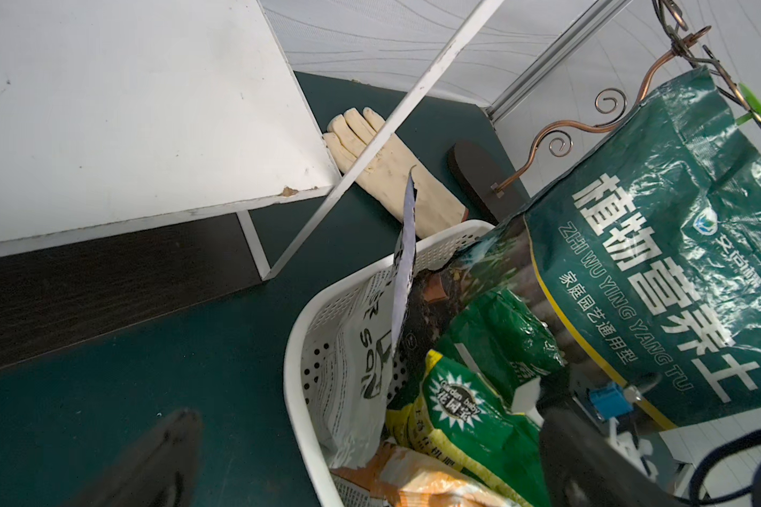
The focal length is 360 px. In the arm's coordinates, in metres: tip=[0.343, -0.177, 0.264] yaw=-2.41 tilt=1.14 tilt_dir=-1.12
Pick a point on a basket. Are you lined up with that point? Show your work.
Basket: pixel (318, 322)
Going straight down, the gripper lands at: (274, 453)
Offset right in the image ~ 0.055 m
Offset up in the image ~ 0.097 m
Image right, in the arm's axes = (cos(yaw), sin(yaw)) = (cos(-2.41), sin(-2.41)) = (-0.744, -0.668)
Image up, in the arm's axes = (-sin(yaw), cos(yaw)) = (0.668, -0.744)
Move = offset right * image right + offset up * image up = 0.055 * (-0.744, -0.668) + 0.097 * (0.668, -0.744) = (0.024, -0.109) m
New position = tip + move = (0.343, -0.177) + (0.024, -0.109) = (0.367, -0.286) m
Distance to move = sqrt(0.024**2 + (-0.109)**2) = 0.112 m
Lined up (within 0.02 m)? 0.112 >= 0.02, so no
